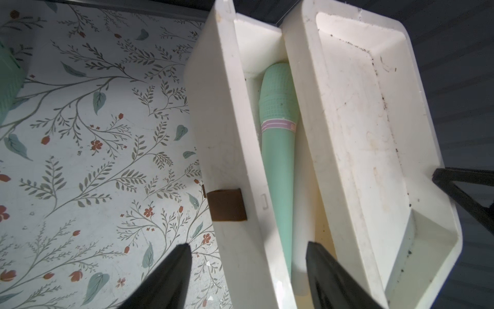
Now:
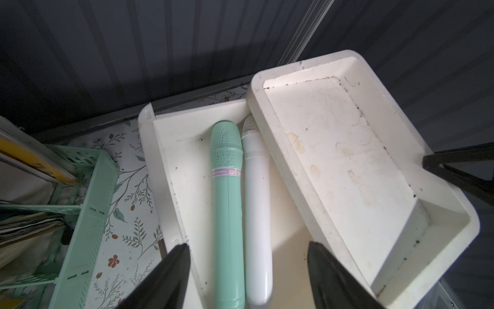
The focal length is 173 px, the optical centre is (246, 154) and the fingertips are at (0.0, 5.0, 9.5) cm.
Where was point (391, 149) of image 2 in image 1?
[403, 153]
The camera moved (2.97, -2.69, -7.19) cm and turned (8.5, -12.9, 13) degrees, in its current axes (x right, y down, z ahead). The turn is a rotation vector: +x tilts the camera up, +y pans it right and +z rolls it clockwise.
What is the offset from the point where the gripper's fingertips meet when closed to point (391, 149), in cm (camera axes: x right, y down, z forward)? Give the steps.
Match in image 1: (403, 153)
Lens distortion: small
With the camera's turn undone = (403, 153) rotated by (-8.5, 12.9, -13) degrees = (489, 131)
Parallax in x = 489 − 391 = 98 px
Pixels from centre = 489 − 246 = 243 px
Depth = (focal length × move right − pixels from centre × move ahead) / parallax = (173 × 2.97 − 243 × (-7.19)) / 98 = (513.81 − (-1747.17)) / 98 = 2260.98 / 98 = 23.1 cm
Right of the camera ≈ 19.5 cm
Down from the camera ≈ -0.6 cm
Offset = (right, down, depth) − fingertips = (19.5, -0.6, 23.1) − (0.0, 5.0, 9.5) = (19.5, -5.6, 13.6) cm
Between the fingers? no
